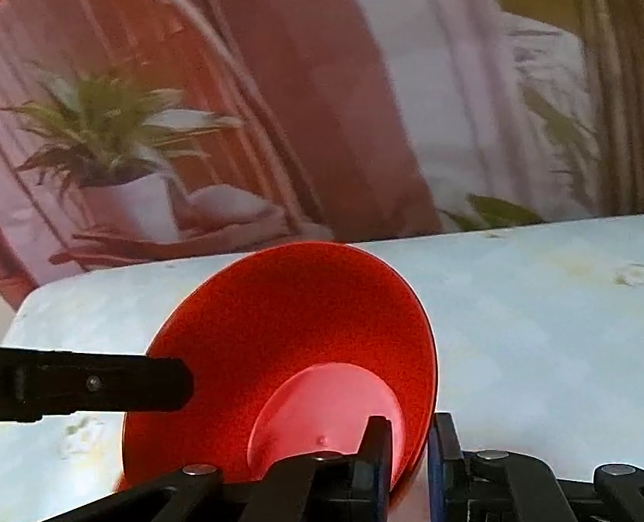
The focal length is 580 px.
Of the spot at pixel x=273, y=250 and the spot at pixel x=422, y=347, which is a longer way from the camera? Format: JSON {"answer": "spot at pixel x=273, y=250"}
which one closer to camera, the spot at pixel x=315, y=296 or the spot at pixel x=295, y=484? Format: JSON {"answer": "spot at pixel x=295, y=484"}
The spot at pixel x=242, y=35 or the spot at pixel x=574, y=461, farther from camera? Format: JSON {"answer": "spot at pixel x=242, y=35"}
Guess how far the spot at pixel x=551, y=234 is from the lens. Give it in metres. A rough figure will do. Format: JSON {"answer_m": 0.37}
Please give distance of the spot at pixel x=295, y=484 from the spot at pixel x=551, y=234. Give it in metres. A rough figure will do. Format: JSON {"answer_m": 0.33}
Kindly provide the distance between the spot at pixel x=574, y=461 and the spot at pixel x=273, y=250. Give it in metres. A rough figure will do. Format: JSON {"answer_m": 0.17}
